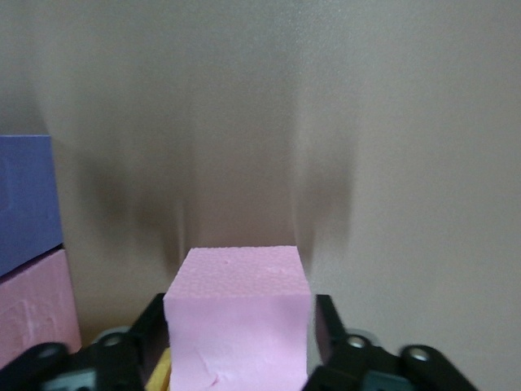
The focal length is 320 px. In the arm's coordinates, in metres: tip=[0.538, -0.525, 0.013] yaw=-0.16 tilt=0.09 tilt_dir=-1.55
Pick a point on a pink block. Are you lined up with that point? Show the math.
Pink block: pixel (237, 314)
Where the gripper would land: (243, 318)
Error right in the image ≈ 0.001 m
Error up in the image ≈ 0.026 m
Image right, in the arm's axes = (cos(yaw), sin(yaw)) = (cos(-0.16), sin(-0.16)) = (0.987, -0.159)
Image up, in the arm's axes = (-sin(yaw), cos(yaw)) = (0.159, 0.987)
Move = error right × image right + error up × image up = 0.001 × (0.987, -0.159) + 0.026 × (0.159, 0.987) = (0.005, 0.026) m
Goal = tip + move = (0.538, -0.525) + (0.005, 0.026) = (0.543, -0.499) m
Length of the move = √(0.005² + 0.026²) = 0.026 m
Lined up (within 0.02 m)? 0.026 ≥ 0.02, so no
